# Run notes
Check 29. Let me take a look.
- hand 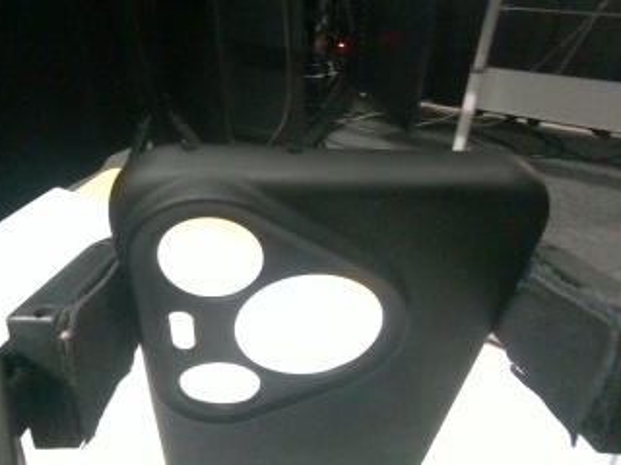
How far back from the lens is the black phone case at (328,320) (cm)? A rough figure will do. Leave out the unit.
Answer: 8
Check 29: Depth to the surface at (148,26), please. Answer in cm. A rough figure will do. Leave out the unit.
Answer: 130
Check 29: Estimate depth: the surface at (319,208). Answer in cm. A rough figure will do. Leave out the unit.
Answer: 7
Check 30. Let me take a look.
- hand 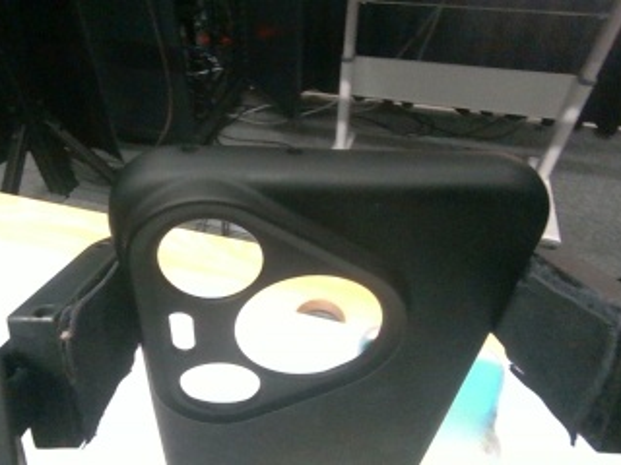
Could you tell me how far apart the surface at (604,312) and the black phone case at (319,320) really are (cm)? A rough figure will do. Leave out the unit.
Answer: 33
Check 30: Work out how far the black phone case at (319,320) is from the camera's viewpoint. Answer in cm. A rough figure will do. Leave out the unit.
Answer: 39
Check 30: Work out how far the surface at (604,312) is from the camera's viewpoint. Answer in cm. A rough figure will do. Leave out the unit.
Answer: 7
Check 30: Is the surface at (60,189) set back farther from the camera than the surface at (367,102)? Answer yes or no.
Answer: no
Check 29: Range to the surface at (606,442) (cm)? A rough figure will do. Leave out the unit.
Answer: 7
